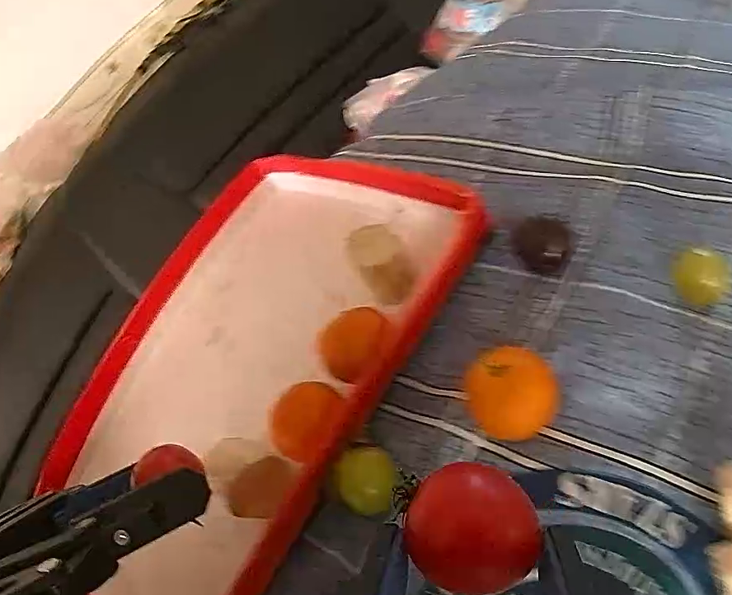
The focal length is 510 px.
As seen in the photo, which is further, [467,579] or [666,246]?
[666,246]

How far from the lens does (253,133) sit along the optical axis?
3.166 ft

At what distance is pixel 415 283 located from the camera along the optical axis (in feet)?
0.852

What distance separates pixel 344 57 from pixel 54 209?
65.6 centimetres

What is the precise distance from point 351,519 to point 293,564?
36 mm

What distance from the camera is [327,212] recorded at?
0.333 m

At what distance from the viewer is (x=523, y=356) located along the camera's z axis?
0.178 m

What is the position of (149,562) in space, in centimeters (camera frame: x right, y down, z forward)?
(-12.9, 13.7, 23.8)

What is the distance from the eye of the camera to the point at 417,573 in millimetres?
171

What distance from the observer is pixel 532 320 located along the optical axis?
8.43 inches

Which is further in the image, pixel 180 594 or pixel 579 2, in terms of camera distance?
pixel 579 2

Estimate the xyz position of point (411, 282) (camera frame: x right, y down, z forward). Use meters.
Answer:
(0.023, -0.008, 0.259)

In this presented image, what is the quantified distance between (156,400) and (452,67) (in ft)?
1.126

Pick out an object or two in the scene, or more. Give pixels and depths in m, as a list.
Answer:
- green grape [363, 479]: 0.191 m
- tray [259, 189]: 0.374 m

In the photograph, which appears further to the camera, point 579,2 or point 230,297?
point 579,2

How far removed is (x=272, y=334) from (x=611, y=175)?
0.673 ft

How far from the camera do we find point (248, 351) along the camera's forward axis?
0.955ft

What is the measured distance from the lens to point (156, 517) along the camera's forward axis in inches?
5.97
